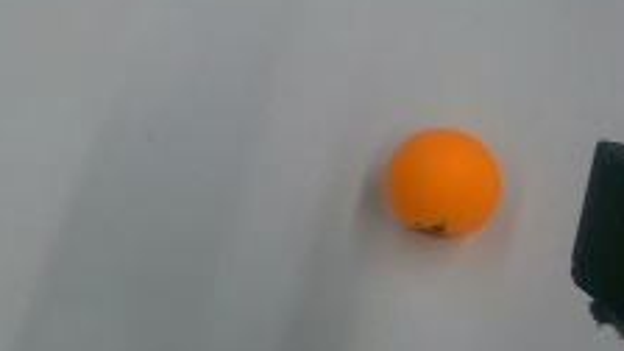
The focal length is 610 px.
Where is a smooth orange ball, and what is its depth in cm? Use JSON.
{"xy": [441, 168], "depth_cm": 20.7}
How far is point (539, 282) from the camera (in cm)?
21.9
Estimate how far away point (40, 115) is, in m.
0.30
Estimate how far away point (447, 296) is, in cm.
22.4
